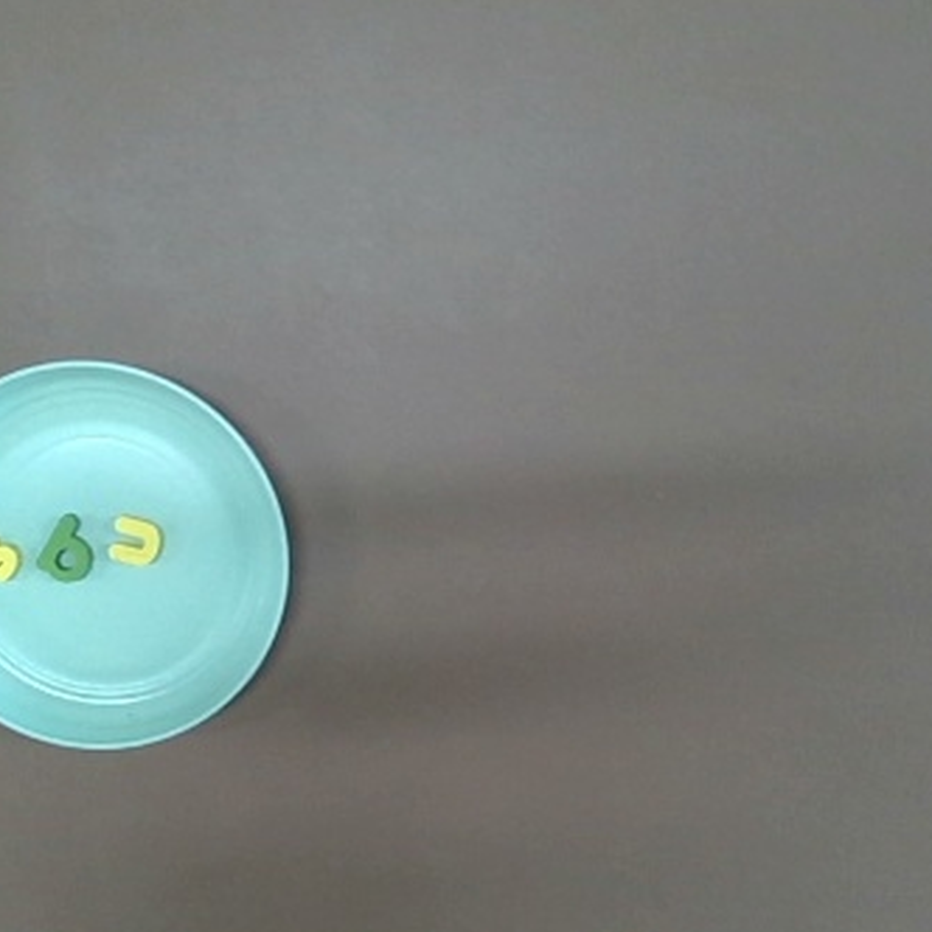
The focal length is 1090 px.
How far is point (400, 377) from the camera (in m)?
0.541
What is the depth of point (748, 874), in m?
0.584
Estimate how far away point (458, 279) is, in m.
0.531
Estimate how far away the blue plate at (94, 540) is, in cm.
55.8
